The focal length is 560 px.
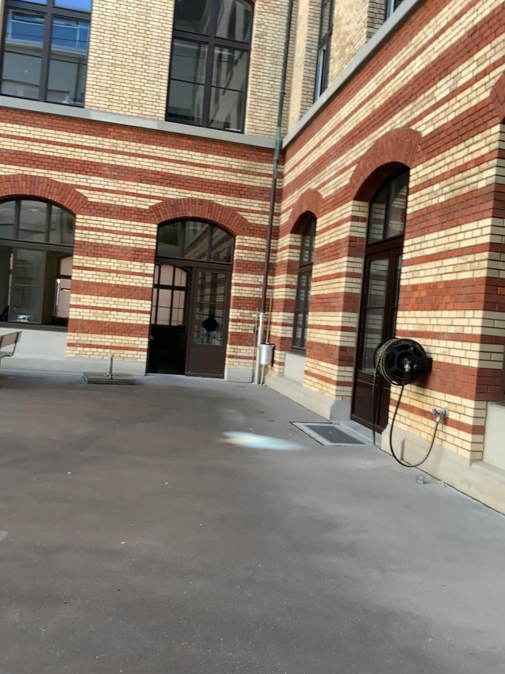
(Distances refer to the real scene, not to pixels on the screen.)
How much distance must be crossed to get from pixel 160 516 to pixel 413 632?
1827 millimetres

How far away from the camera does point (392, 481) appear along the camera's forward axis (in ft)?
15.6

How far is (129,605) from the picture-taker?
103 inches

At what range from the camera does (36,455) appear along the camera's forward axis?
494 cm

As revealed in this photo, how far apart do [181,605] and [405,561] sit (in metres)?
1.38

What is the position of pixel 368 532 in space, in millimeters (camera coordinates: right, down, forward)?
(751, 1288, 3676)

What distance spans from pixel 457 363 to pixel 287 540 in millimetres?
2428

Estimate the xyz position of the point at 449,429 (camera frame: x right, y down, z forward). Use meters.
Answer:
(1.74, 0.83, 4.98)

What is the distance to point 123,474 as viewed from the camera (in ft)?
15.2

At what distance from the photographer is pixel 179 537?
3.43m

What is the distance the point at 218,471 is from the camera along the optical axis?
486 centimetres

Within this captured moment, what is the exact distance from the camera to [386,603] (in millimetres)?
2768

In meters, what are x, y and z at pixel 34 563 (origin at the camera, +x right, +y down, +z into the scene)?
(-1.15, 1.20, 2.95)

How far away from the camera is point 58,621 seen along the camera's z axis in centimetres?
245

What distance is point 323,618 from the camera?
258cm
